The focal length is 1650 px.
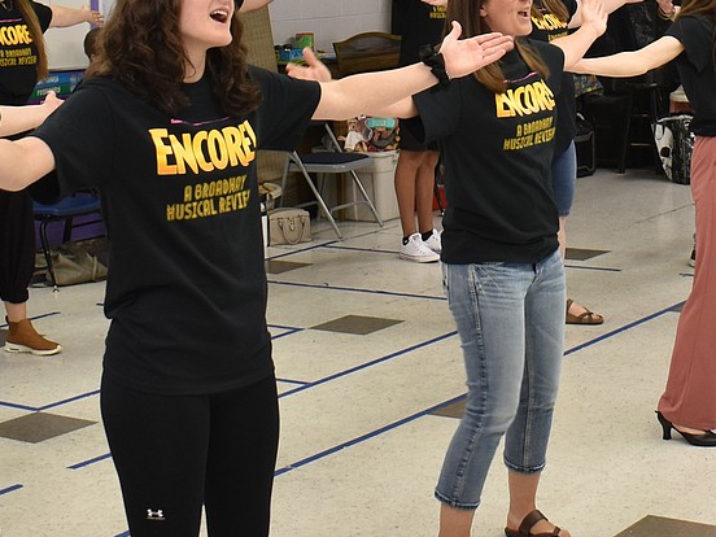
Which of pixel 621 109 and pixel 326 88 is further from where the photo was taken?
pixel 621 109

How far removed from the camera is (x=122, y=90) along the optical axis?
2.89 m

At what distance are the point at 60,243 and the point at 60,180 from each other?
5.85 metres

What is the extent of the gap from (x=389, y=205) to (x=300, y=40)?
1.17 meters

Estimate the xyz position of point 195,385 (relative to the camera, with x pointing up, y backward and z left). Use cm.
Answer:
(-20, -287, 28)

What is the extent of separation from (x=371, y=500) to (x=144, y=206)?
6.98 feet

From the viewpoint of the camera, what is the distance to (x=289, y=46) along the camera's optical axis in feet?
32.7

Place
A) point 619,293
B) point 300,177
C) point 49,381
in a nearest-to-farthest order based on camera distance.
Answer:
point 49,381 → point 619,293 → point 300,177

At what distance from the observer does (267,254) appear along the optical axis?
29.7 ft

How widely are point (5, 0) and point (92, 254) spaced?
2.18m

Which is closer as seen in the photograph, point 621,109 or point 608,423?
point 608,423

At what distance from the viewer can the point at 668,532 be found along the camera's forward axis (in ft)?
14.6

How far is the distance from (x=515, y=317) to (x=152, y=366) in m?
1.27

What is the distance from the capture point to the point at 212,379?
2.89m

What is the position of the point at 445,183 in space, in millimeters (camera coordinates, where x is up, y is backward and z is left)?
(209, -4032, -215)

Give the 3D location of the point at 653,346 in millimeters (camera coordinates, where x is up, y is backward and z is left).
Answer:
(-310, -6518, -1167)

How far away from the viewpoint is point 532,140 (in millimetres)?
3954

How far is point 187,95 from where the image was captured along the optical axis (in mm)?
2938

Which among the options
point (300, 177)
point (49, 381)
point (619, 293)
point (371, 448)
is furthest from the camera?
point (300, 177)

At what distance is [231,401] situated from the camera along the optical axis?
2.95m

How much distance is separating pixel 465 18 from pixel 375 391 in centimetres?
227

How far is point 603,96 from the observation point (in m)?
11.7
